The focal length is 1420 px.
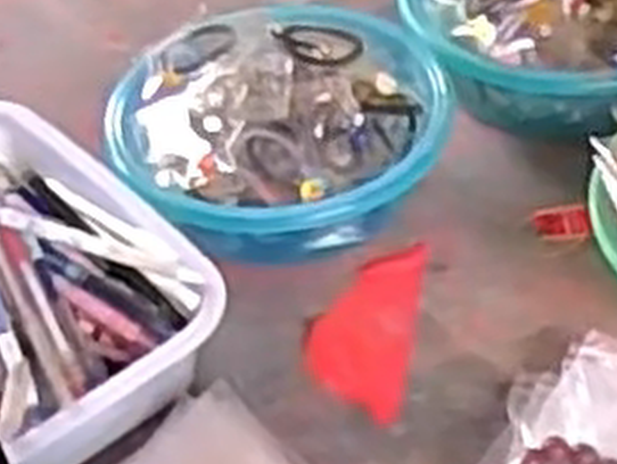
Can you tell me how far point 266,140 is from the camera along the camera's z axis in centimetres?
91.3

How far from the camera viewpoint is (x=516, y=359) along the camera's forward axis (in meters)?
0.854

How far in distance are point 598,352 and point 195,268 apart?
9.29 inches

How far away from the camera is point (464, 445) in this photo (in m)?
0.822

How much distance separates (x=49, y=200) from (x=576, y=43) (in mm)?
370

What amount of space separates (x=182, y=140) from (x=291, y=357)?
17.2 cm

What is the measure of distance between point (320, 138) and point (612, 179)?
0.189 m

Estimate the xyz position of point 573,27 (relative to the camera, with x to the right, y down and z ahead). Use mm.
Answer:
(180, -139, 967)

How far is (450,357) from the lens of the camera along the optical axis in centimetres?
86.1

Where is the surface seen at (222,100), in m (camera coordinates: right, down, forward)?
(-0.058, -0.088, 0.948)

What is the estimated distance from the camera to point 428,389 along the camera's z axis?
84.9cm

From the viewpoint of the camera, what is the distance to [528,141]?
3.286 feet

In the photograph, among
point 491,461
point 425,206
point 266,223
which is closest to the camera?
point 491,461

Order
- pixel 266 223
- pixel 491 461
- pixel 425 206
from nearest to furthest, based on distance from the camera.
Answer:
pixel 491 461 → pixel 266 223 → pixel 425 206

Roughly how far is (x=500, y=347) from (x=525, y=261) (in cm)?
7.6

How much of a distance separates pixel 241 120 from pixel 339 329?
0.505 ft

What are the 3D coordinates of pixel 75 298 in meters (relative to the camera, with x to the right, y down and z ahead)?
(-0.135, 0.039, 0.823)

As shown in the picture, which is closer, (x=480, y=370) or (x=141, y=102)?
(x=480, y=370)

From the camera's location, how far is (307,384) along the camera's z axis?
86.0 cm

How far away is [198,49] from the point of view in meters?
0.991

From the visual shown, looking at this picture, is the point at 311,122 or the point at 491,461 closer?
the point at 491,461

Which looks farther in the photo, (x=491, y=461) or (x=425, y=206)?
(x=425, y=206)

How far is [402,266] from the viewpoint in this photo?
0.914 metres
